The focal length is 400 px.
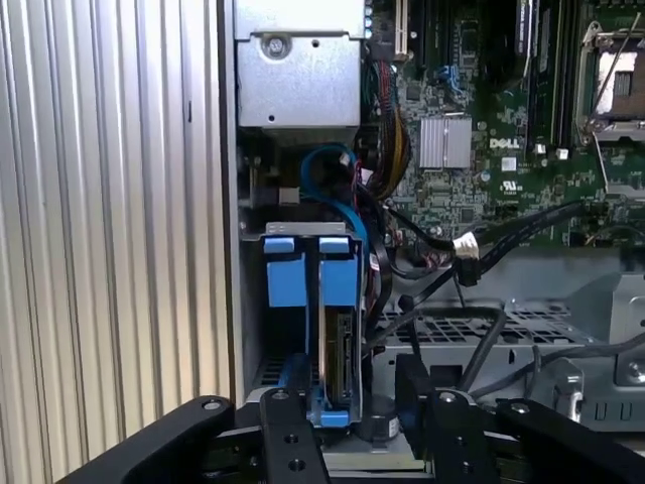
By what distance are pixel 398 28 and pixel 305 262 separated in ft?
0.718

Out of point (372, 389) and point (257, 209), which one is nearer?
point (257, 209)

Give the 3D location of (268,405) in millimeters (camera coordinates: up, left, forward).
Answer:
(-43, 15, 106)

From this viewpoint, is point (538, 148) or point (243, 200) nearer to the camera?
point (243, 200)

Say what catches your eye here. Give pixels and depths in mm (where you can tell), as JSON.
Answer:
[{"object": "disk", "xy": [340, 364], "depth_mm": 237}, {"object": "blue wire", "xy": [306, 172]}]

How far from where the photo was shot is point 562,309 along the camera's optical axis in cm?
37.3

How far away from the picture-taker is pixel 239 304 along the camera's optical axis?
0.214m

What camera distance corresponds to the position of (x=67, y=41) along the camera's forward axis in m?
0.353

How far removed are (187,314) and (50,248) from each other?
14.4 cm

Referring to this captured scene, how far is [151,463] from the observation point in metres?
0.084

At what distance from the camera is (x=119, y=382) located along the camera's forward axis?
0.396 m

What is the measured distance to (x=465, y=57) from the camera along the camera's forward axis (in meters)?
0.336

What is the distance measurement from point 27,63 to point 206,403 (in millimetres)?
400

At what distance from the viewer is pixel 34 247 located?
1.231 ft

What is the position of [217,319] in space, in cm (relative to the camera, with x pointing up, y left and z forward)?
(-7.0, 10.3, 38.5)

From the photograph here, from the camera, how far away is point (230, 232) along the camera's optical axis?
210 mm

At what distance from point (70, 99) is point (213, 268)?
201 millimetres

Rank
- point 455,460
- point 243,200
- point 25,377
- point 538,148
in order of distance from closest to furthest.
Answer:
point 455,460 < point 243,200 < point 538,148 < point 25,377
